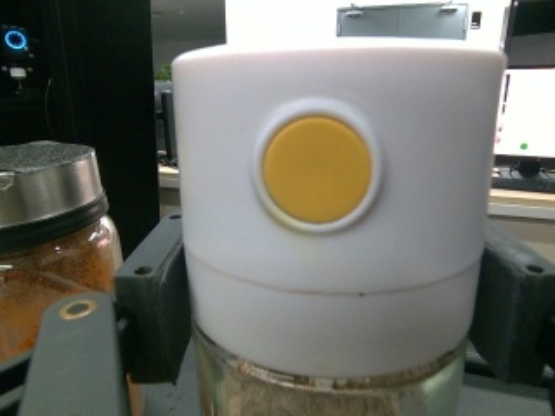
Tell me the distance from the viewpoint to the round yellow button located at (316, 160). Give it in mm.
51 mm from the camera.
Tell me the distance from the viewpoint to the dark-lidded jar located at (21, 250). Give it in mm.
110 mm from the camera.
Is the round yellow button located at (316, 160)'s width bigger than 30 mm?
no
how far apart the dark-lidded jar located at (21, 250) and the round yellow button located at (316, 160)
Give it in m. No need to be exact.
Somewhere around 0.10 m.
